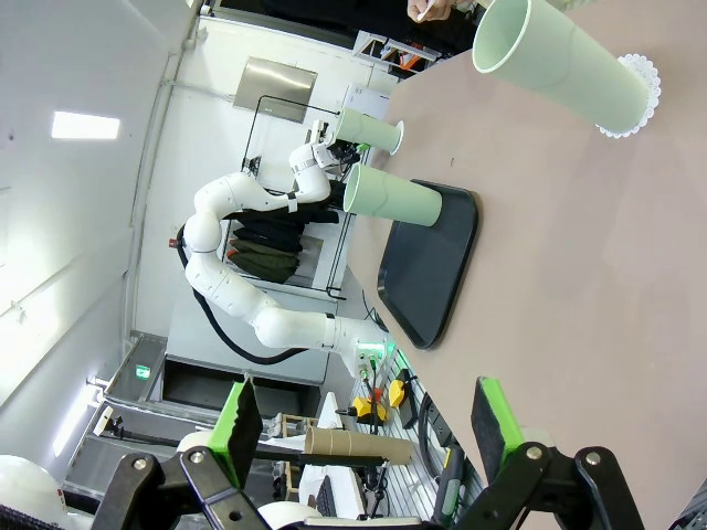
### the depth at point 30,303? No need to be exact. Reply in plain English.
The distance from the camera to point 30,303 is 211 centimetres.

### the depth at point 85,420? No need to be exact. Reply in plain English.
The distance from the camera to point 85,420 is 319 centimetres.

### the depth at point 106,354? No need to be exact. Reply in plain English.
The distance from the camera to point 106,354 is 369 centimetres.

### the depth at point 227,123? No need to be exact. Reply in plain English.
The distance from the camera to point 227,123 is 404 centimetres.

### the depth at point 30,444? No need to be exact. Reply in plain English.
The distance from the camera to point 30,444 is 215 centimetres.

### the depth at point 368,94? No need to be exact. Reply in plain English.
The distance from the camera to point 368,94 is 403 centimetres.

